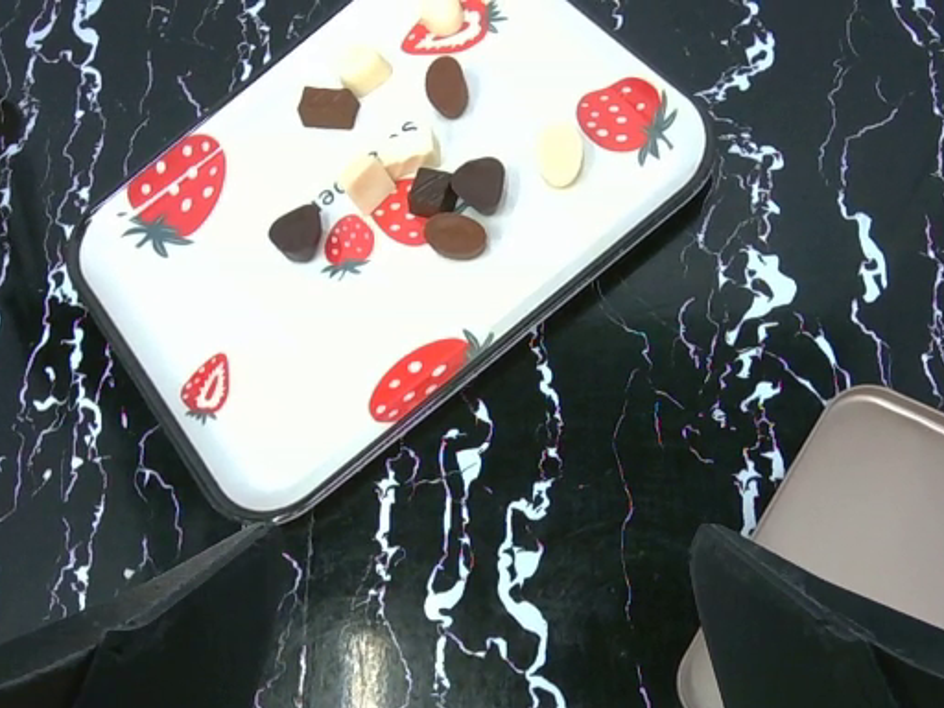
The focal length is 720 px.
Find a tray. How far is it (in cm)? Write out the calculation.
Position in the image: (266, 415)
Endpoints: (147, 403), (605, 32)
Size in pixels = sqrt((605 - 147)^2 + (403 - 32)^2) = 589 px
Actual size: about 35.7 cm
Distance = focal length * actual size / size in pixels = 720 * 35.7 / 589 = 43.6 cm
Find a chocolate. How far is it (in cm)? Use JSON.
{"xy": [430, 188], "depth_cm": 42.1}
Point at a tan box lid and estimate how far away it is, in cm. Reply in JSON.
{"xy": [928, 535], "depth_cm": 33.9}
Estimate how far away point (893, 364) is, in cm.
36.4
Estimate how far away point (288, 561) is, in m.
0.400
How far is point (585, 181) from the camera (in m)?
0.417
